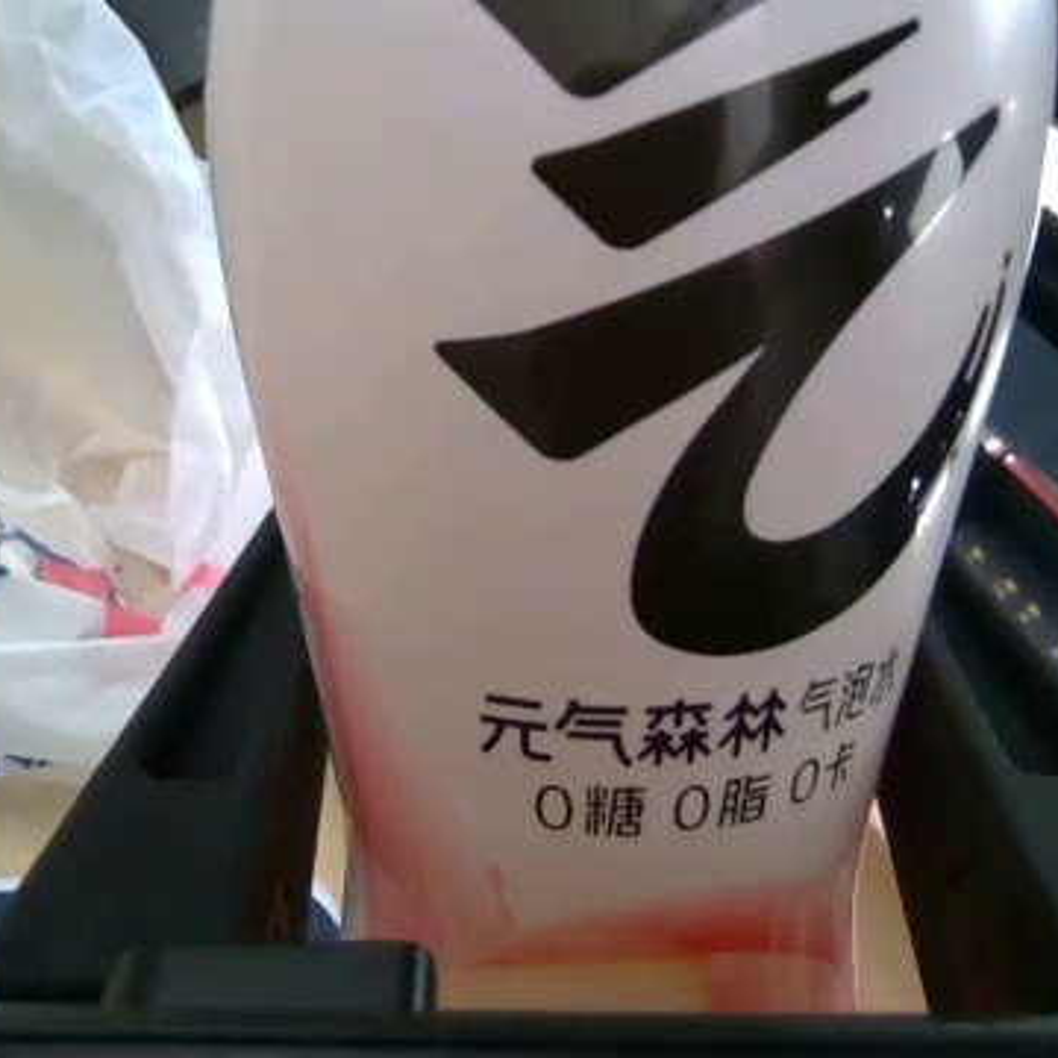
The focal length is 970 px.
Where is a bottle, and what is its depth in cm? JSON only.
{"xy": [624, 230], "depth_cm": 5.5}
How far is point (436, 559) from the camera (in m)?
0.07
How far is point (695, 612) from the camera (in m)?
0.07
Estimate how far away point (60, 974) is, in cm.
6.3
